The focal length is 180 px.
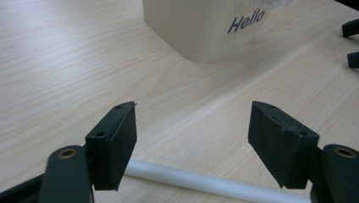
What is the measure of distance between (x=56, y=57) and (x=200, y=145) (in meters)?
0.193

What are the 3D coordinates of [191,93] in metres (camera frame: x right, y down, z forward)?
(0.014, -0.009, 0.205)

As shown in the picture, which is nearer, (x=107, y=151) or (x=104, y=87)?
(x=107, y=151)

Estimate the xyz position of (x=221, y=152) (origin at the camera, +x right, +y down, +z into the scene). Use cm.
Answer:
(3.8, 4.6, 16.8)

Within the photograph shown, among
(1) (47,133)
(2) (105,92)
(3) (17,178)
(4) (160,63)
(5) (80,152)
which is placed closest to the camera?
(5) (80,152)

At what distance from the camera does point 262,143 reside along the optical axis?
0.288 ft

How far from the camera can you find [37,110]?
0.560ft

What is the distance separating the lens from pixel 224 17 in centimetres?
19.0

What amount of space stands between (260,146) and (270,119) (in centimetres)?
1.7

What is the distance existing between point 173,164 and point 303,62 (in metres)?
0.245

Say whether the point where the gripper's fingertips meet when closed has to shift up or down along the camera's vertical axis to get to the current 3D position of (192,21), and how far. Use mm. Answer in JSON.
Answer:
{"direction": "up", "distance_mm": 94}

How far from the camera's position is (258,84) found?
8.94 inches

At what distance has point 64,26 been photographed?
0.823ft

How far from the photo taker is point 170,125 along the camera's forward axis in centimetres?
17.8

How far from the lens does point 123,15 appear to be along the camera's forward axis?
28.4 cm

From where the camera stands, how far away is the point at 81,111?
176 mm

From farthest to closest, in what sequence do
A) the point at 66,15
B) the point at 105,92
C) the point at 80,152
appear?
the point at 66,15, the point at 105,92, the point at 80,152

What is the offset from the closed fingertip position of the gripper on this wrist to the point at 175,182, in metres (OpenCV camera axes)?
(-0.013, 0.055, 0.029)

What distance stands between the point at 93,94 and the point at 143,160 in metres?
0.089

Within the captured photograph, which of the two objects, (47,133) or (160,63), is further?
(160,63)

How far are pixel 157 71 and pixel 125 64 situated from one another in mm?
40

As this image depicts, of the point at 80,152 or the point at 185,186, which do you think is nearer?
the point at 80,152

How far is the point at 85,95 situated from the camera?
0.187 meters

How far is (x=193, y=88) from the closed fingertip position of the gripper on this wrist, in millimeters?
100

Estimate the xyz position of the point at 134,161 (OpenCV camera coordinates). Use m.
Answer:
(-0.036, 0.048, 0.144)

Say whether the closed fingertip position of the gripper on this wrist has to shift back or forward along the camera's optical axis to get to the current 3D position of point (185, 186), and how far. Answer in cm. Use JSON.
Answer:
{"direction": "forward", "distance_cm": 3.1}

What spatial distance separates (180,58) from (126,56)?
0.068 m
